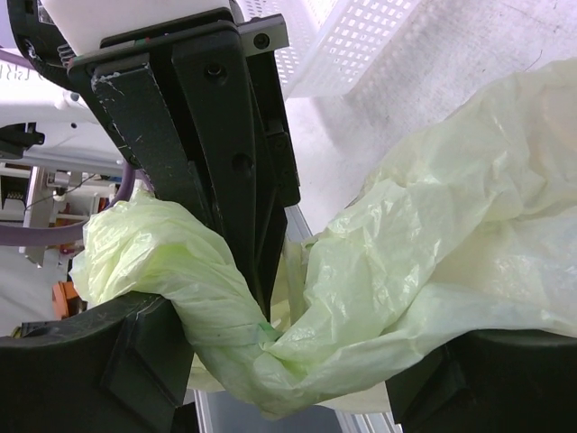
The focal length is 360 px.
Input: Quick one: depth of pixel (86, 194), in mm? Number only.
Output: 1475
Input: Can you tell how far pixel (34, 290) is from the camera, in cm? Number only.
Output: 242.3
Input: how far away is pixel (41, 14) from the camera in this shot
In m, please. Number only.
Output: 0.169
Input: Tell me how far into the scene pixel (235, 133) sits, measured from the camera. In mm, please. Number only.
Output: 126
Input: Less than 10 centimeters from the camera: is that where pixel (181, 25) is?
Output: No.
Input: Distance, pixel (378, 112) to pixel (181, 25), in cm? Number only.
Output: 31.2
